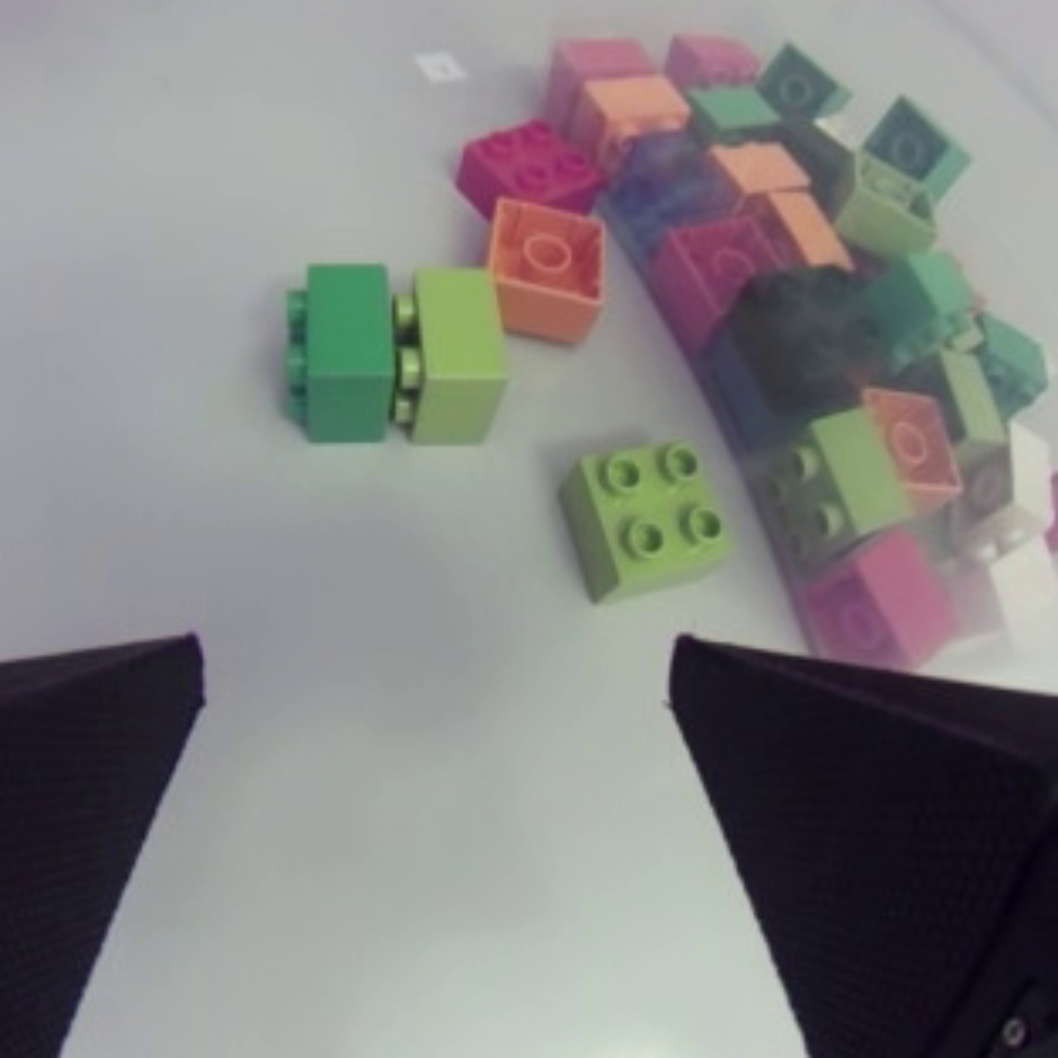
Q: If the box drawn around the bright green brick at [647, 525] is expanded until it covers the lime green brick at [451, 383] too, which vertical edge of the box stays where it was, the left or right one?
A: Right.
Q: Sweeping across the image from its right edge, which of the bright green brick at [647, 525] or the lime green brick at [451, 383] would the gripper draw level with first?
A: The bright green brick.
